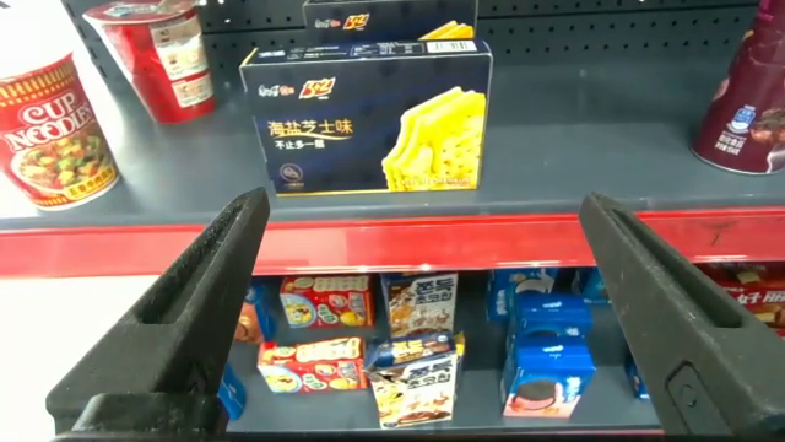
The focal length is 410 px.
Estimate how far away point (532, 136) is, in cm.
37.1
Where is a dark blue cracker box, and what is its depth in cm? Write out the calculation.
Position in the image: (367, 117)
Opposite edges: (255, 122), (485, 113)
Size in pixels = sqrt((485 - 255)^2 + (122 - 113)^2) = 230 px
Actual size: about 15.6 cm
Depth = focal length * actual size / size in pixels = 410 * 15.6 / 230 = 27.8 cm
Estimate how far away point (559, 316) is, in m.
0.550
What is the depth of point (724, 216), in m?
0.290
